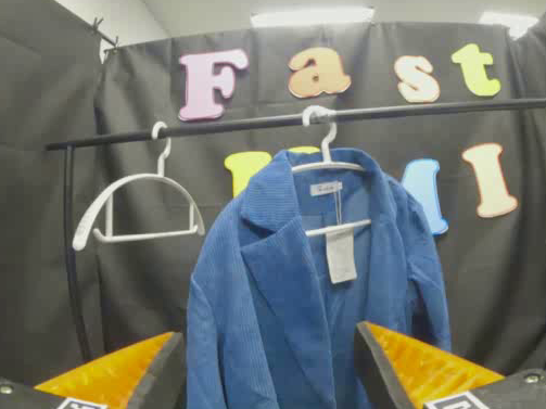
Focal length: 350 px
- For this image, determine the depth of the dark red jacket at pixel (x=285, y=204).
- I can't tell, because I don't see any dark red jacket.
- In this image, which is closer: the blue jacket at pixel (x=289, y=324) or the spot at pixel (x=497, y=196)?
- The blue jacket at pixel (x=289, y=324).
